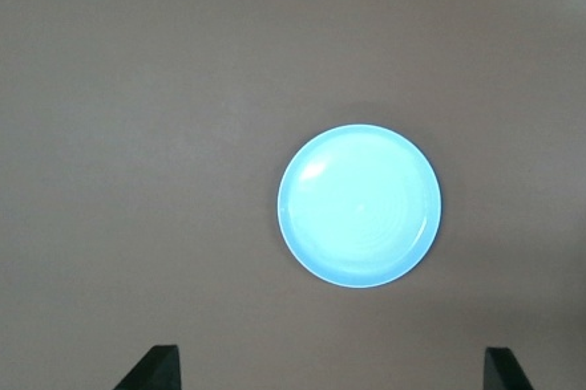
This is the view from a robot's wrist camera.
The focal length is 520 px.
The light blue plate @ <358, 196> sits 43.8cm from the gripper's fingertips.
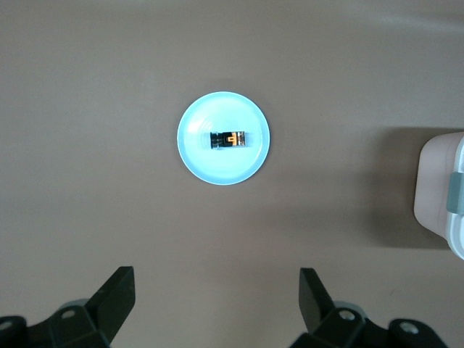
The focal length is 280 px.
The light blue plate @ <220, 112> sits 44.9cm from the gripper's fingertips.
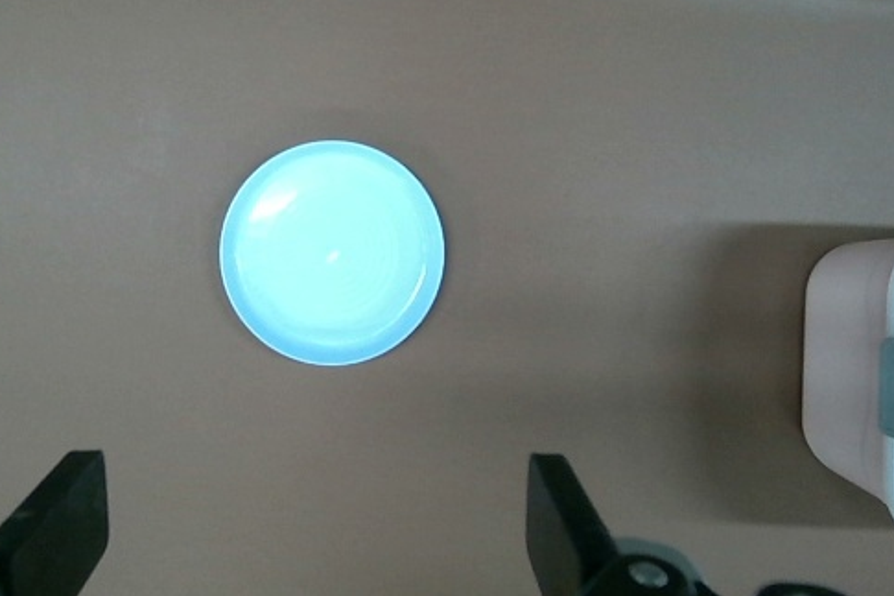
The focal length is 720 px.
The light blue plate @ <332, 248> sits 44.3cm from the gripper's fingertips.
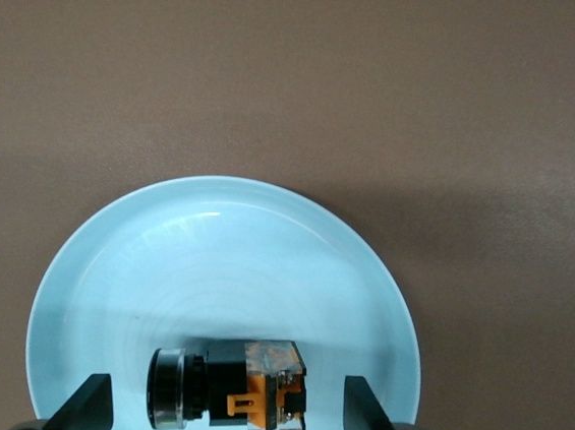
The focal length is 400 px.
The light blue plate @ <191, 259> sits 6.5cm from the gripper's fingertips.
